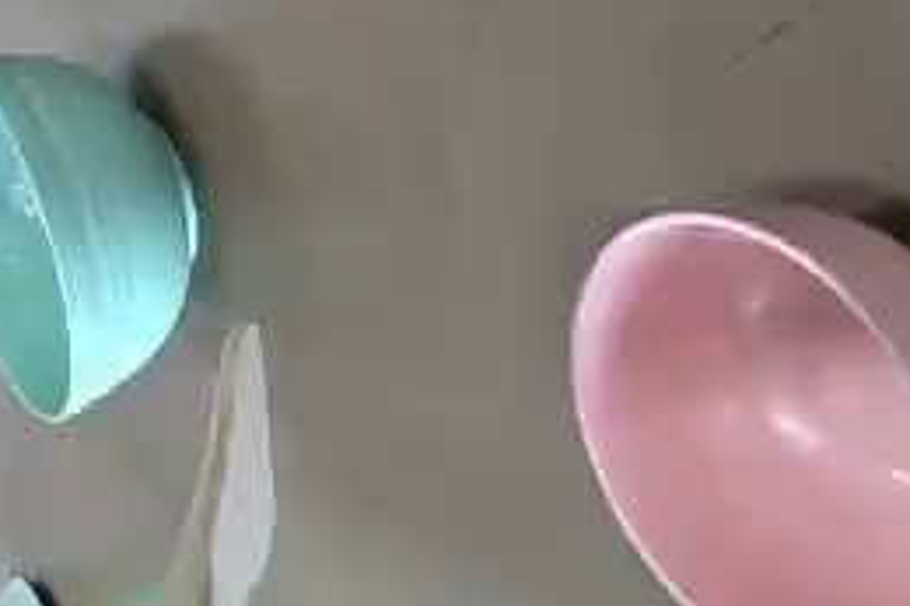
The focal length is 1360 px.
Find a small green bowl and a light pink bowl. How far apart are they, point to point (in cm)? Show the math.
Small green bowl: pixel (61, 190), depth ≈ 62.5 cm
Light pink bowl: pixel (803, 408), depth ≈ 36.2 cm
Difference across the image ≈ 24.8 cm
Depth difference = 62.5 - 36.2 = 26.3 cm
Straight-line distance = √(difference across the image² + depth difference²) = √(24.8² + 26.3²) = 36.1 cm
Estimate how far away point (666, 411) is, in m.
0.373
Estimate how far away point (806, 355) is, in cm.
35.6
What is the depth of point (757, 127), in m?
0.364
